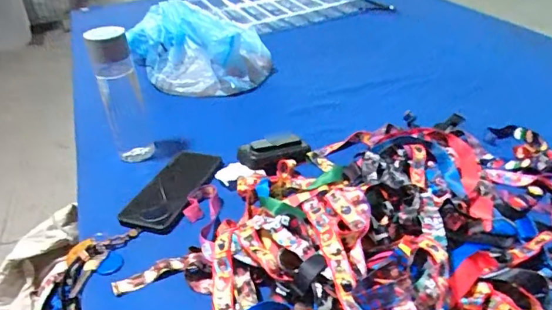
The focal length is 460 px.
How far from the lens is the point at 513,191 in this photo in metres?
0.592

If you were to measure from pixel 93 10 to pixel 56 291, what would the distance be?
1146mm

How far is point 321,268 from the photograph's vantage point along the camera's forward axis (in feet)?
1.437

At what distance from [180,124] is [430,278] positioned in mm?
693

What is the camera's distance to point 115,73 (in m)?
0.660

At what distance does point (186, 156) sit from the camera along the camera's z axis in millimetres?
695

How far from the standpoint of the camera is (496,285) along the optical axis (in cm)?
44.3

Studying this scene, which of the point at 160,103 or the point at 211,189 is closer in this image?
the point at 211,189

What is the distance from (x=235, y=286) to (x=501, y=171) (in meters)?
0.401

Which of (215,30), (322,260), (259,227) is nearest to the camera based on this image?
(322,260)

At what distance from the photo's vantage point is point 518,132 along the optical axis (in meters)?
0.689

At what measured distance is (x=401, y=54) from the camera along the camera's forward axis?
56.77 inches

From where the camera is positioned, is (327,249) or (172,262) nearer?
(327,249)

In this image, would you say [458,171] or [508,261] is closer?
[508,261]

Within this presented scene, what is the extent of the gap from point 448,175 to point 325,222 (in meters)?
0.214

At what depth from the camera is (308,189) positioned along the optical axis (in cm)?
60.2

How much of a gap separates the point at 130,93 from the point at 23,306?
55.5cm

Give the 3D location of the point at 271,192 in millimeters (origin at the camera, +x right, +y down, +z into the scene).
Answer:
(-6, 50, 597)

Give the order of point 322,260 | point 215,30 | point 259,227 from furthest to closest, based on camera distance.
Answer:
point 215,30, point 259,227, point 322,260

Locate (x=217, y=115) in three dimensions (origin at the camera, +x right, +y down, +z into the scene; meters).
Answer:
(-0.124, -0.084, 0.966)

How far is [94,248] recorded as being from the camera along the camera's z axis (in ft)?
1.811

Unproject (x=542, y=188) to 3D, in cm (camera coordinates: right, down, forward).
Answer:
(34.2, 4.3, 58.5)

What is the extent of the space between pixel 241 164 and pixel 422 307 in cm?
33.1
